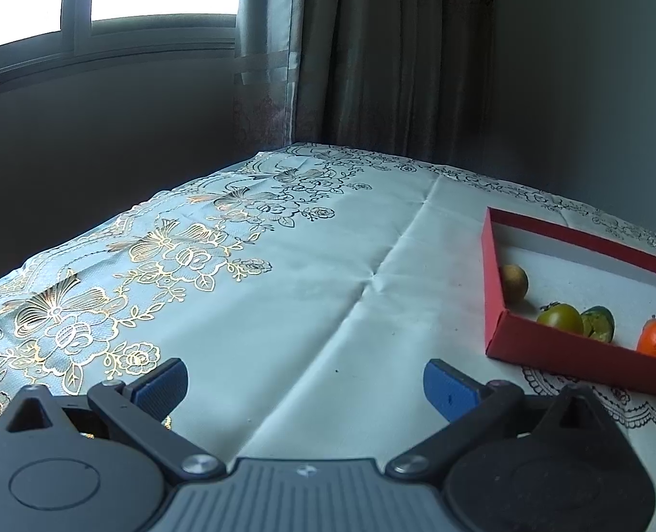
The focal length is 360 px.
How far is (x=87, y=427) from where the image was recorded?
7.7 centimetres

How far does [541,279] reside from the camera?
28.1cm

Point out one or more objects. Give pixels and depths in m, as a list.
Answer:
- tray (571, 349): 0.173 m
- floral cloth (181, 277): 0.250 m

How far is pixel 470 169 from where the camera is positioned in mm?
1250

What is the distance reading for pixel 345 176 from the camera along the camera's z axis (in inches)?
18.96

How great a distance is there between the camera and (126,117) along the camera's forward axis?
0.617 meters

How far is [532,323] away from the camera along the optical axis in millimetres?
177

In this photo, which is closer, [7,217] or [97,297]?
[97,297]

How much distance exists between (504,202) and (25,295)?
1.812ft

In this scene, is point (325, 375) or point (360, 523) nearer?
point (360, 523)

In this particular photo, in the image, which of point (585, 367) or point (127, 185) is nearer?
point (585, 367)

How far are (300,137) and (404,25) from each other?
415 millimetres

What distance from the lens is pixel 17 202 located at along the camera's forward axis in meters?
0.521

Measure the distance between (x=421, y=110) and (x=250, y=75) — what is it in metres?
0.465

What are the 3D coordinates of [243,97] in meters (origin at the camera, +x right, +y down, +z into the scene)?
(-0.177, -0.365, 0.702)

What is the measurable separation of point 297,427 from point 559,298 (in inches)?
9.36

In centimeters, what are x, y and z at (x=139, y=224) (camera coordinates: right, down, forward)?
(-18.8, -4.2, 32.4)

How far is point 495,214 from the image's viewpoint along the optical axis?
1.083 feet
